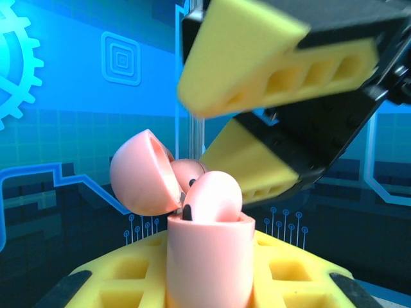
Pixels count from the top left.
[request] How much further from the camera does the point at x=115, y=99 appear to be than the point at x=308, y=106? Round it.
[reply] 47 cm.
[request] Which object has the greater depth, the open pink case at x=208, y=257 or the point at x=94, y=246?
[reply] The point at x=94, y=246.
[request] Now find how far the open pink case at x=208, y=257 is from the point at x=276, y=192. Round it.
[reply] 10 cm.
